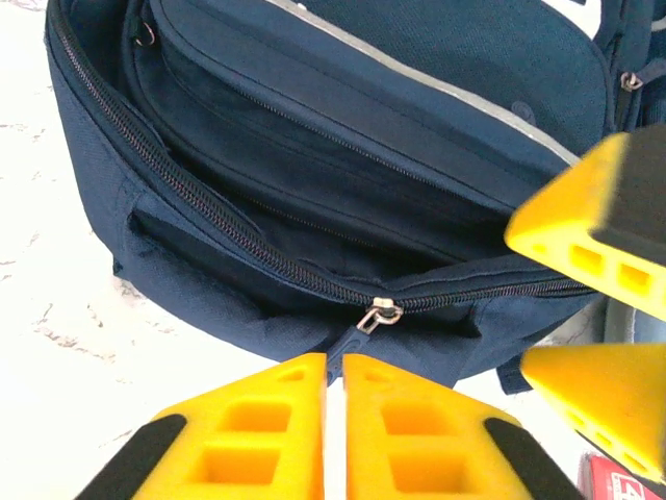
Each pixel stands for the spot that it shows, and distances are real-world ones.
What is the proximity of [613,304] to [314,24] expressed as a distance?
240 millimetres

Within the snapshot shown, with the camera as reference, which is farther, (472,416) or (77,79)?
(77,79)

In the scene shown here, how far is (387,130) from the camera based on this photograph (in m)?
0.180

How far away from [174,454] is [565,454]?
0.841 ft

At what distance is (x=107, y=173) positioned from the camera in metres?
0.147

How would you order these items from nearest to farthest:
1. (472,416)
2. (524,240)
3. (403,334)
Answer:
(472,416) < (524,240) < (403,334)

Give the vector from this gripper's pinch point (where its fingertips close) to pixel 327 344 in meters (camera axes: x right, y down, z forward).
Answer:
(-0.003, 0.006, 0.056)

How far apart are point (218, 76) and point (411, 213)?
9.7 centimetres

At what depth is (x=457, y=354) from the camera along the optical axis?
0.167 metres

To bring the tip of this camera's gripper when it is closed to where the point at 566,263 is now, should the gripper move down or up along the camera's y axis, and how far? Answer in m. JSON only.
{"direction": "up", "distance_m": 0.026}

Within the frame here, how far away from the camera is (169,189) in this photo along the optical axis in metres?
0.135

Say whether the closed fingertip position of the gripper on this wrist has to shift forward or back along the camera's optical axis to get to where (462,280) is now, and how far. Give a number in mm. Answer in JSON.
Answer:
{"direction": "forward", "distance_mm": 62}

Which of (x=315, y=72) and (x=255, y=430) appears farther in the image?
(x=315, y=72)

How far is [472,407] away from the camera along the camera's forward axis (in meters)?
0.067

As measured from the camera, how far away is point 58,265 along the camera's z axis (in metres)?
0.186

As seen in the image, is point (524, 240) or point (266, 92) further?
point (266, 92)

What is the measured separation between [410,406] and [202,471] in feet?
0.115

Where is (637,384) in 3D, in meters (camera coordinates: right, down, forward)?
(0.127, 0.057, 0.168)

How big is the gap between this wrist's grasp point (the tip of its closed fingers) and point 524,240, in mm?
68

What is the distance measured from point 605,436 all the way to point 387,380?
0.143 meters

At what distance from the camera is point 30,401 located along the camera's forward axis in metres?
0.170

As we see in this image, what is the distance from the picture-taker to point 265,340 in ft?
0.499

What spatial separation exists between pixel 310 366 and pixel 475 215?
0.442 feet

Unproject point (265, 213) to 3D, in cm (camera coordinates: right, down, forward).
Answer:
(-2.6, -1.4, 16.3)

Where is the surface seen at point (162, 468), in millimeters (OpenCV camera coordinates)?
(-22, 29, 52)

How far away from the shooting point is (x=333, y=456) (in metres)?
0.195

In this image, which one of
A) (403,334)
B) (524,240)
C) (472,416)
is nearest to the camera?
(472,416)
